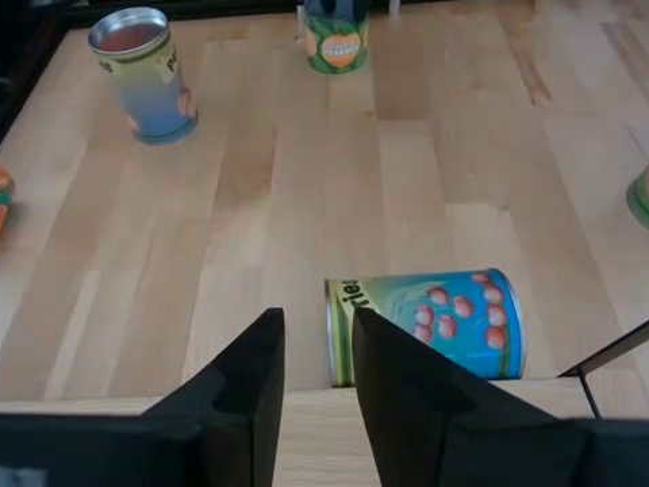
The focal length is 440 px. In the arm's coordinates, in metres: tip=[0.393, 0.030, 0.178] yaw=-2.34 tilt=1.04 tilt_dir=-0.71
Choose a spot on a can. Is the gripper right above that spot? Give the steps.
Can: at (131, 42)
Going straight down, the gripper lands at: (323, 461)
Error right in the picture ~ -0.141 m
Error up in the picture ~ 0.318 m
Picture right, in the arm's axes = (cos(yaw), sin(yaw)) = (cos(-2.34), sin(-2.34)) = (-0.696, -0.718)
Picture up, in the arm's axes = (-sin(yaw), cos(yaw)) = (0.718, -0.696)
Move = error right * picture right + error up * picture up = -0.141 * (-0.696, -0.718) + 0.318 * (0.718, -0.696) = (0.326, -0.120) m
Target = tip + move = (0.393, 0.030) + (0.326, -0.120) = (0.719, -0.090) m
Distance to move = sqrt(0.326**2 + (-0.120)**2) = 0.347 m
Lined up (within 0.02 m)? 0.347 >= 0.02, so no
